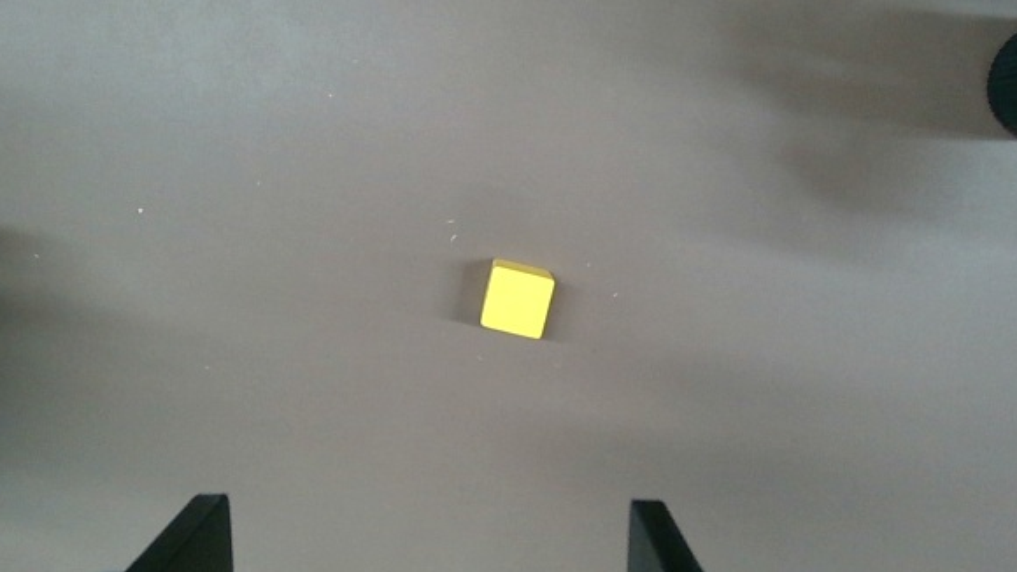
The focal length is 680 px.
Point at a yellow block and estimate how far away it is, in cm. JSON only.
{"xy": [518, 302], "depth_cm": 53.9}
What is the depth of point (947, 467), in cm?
60.5
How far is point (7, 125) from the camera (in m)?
0.566
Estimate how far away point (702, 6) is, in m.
0.547
